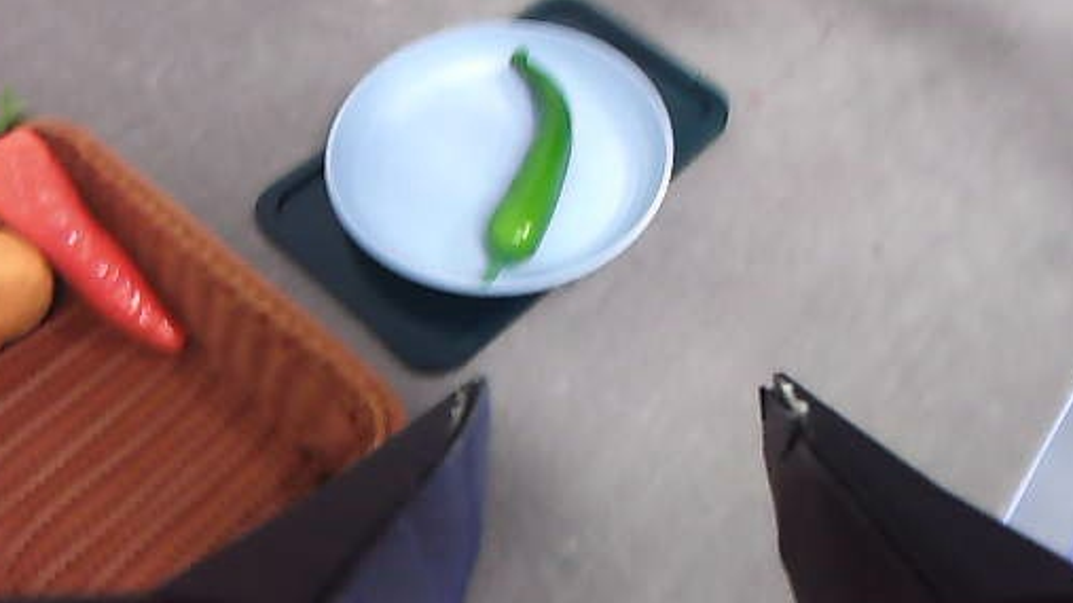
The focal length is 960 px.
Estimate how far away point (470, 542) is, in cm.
11.7
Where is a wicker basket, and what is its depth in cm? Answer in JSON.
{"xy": [102, 462], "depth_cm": 46.2}
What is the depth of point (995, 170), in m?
0.613
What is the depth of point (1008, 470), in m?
0.499
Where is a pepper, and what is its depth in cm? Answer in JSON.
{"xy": [521, 218], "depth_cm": 54.7}
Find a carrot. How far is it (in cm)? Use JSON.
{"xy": [13, 172], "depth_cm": 47.9}
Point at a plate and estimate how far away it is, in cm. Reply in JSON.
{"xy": [432, 134], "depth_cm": 60.0}
